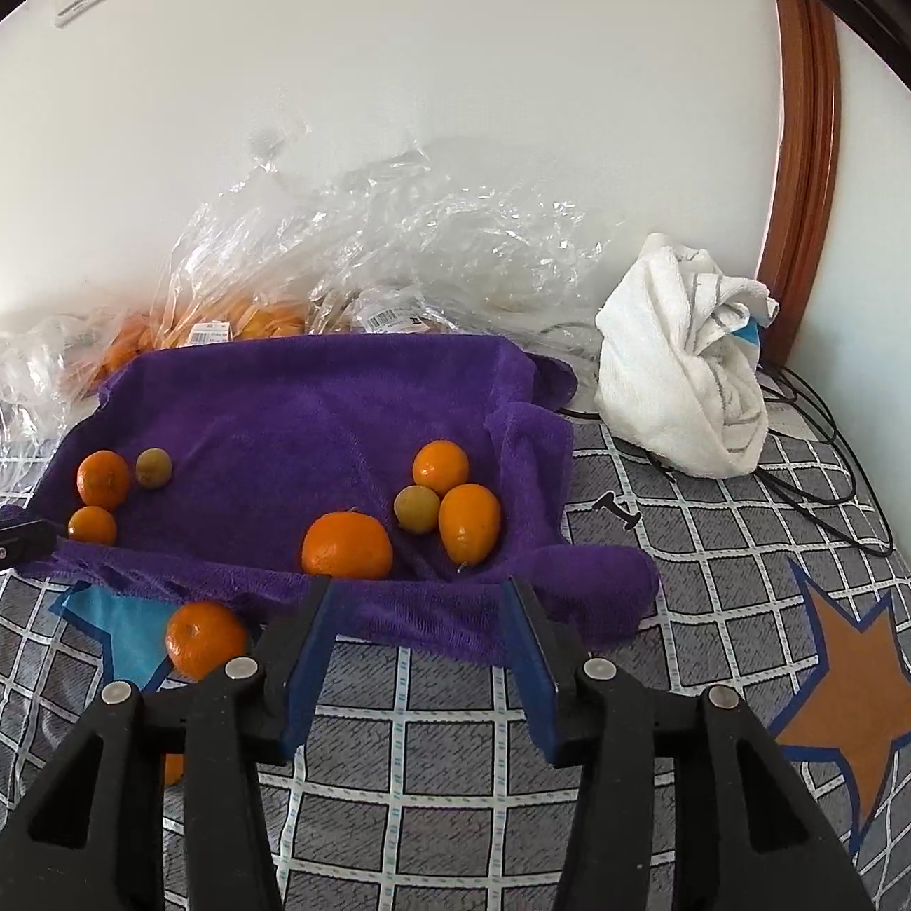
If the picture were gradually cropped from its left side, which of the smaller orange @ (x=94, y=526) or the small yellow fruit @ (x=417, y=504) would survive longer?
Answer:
the small yellow fruit
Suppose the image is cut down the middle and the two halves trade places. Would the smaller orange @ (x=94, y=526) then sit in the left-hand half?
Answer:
no
